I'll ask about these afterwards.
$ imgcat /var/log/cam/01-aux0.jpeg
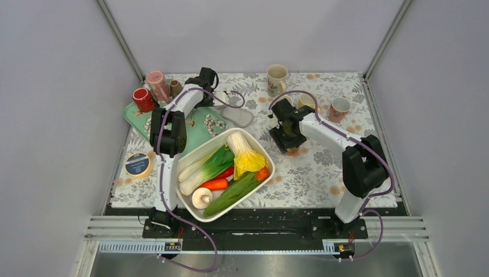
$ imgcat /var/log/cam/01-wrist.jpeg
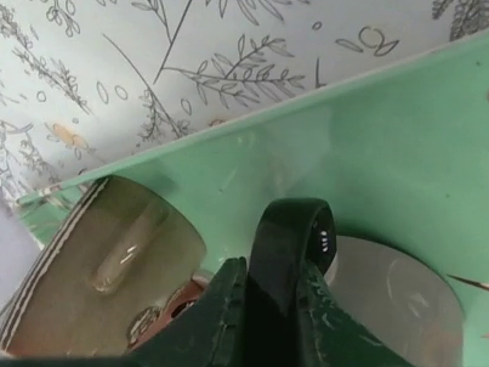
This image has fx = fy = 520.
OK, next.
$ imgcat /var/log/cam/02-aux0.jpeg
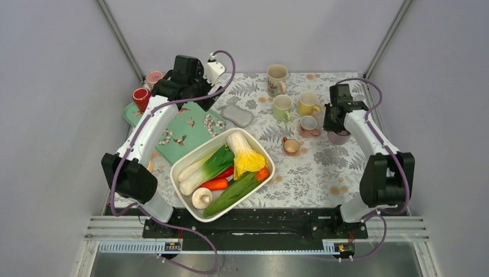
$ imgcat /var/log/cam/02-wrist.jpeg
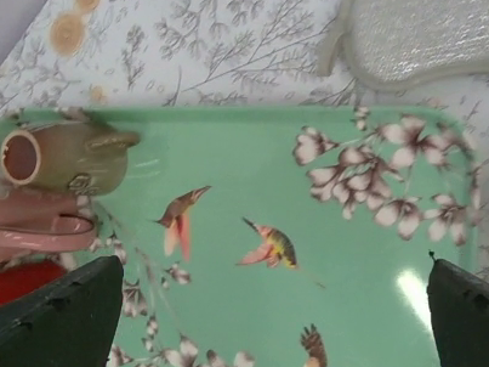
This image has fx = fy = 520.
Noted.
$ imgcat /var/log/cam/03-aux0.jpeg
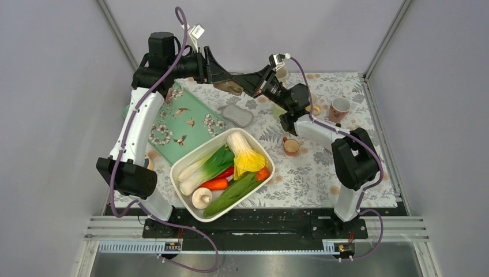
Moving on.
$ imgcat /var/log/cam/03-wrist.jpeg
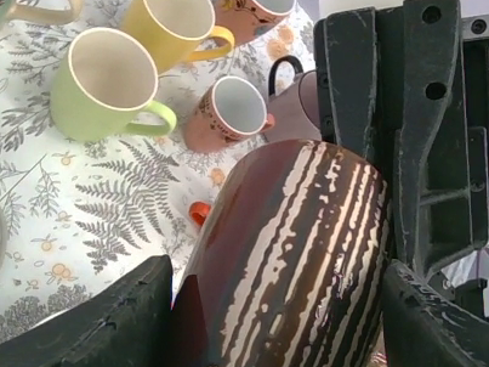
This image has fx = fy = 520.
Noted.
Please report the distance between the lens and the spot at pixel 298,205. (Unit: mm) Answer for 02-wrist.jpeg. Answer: roughly 401 mm
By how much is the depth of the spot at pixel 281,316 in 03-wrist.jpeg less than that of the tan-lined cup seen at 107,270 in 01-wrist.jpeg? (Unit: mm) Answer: 95 mm
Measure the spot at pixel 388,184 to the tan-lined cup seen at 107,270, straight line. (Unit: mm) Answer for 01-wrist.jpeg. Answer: roughly 124 mm
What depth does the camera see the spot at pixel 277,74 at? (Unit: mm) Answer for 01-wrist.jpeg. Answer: roughly 148 mm
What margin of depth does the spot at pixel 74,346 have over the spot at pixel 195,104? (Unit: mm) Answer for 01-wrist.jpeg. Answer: roughly 35 mm
